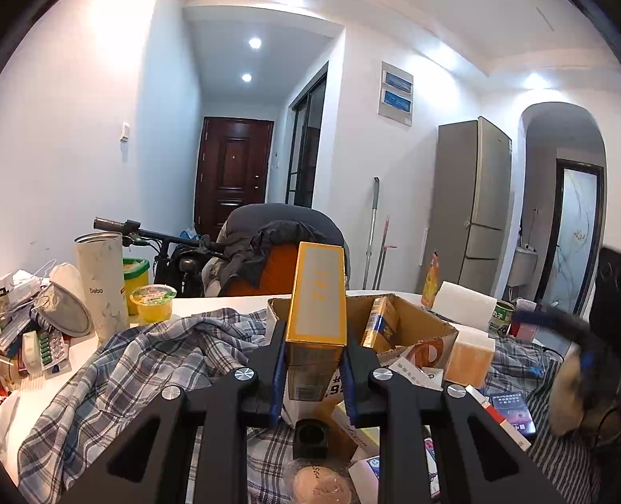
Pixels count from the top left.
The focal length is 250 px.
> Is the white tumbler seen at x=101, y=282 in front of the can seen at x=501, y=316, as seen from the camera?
Yes.
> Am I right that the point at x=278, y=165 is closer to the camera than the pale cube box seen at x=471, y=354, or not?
No.
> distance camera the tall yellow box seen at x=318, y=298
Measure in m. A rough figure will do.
0.10m.
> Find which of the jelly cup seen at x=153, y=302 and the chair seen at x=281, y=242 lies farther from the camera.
The chair.
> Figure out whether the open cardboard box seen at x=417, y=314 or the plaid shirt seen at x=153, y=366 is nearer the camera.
The plaid shirt.
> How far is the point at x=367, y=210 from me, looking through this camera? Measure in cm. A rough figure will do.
172cm.
